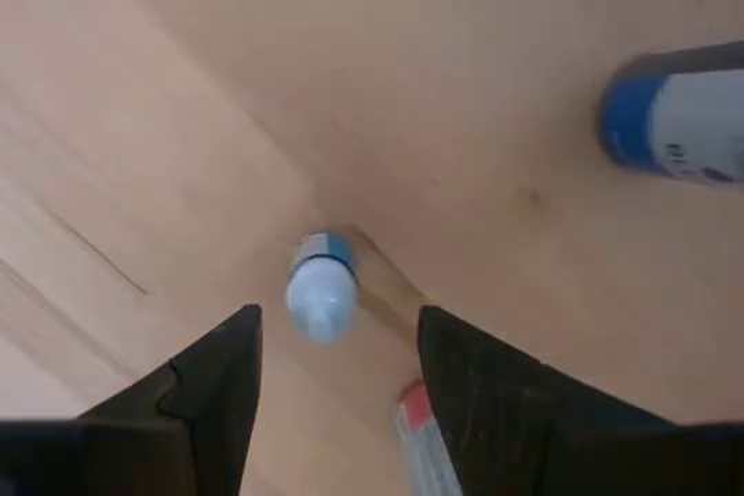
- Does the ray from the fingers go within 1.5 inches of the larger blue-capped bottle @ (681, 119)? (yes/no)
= No
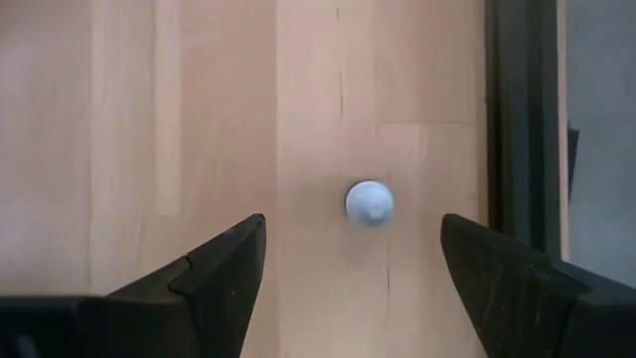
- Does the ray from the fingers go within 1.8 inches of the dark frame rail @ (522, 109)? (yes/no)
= No
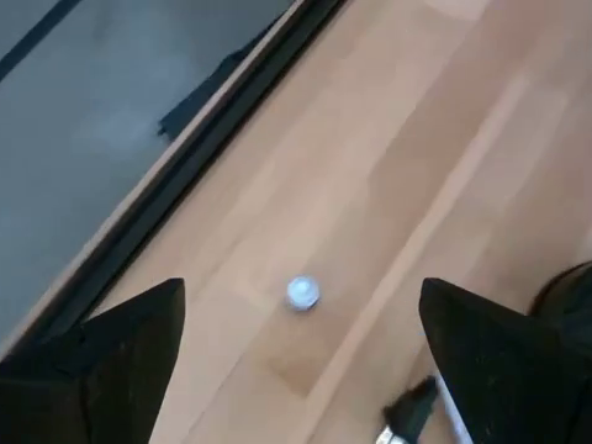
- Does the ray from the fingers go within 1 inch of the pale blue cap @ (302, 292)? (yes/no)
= No
